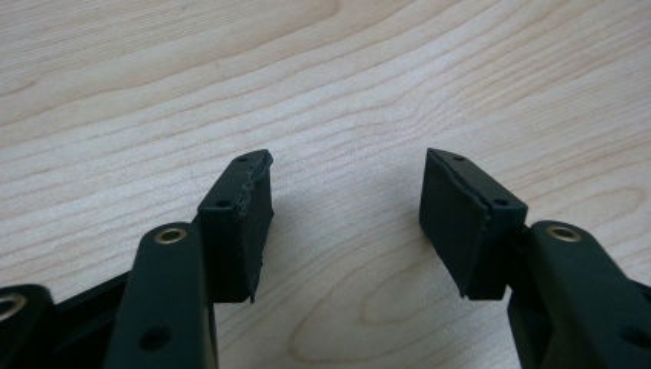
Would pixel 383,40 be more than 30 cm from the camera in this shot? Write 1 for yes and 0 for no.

0

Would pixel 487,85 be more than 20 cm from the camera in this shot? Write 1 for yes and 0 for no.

0

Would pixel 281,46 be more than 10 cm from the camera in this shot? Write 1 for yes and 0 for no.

1

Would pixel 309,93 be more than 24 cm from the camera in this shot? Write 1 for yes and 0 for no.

0

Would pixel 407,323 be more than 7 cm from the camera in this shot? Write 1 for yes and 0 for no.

1

